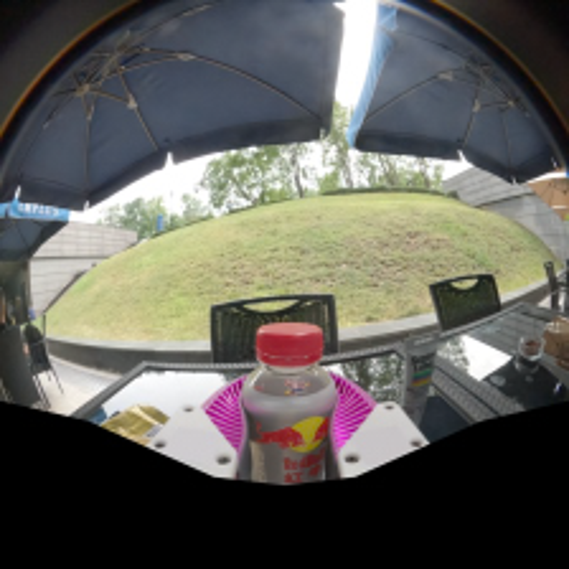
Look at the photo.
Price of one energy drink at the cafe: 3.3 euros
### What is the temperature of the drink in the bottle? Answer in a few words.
Can't tell from the photo.

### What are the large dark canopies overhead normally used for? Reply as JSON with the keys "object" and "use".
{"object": "patio umbrella", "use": "giving shade and shelter outdoors"}

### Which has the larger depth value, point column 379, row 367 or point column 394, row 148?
Point column 394, row 148.

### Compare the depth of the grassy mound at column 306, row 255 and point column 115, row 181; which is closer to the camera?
Point column 115, row 181.

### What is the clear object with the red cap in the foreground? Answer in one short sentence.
It is a drink bottle.

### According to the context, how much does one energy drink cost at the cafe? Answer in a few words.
3.3 euros

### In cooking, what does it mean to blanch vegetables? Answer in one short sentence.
It means briefly boiling them and then cooling them quickly in ice water.

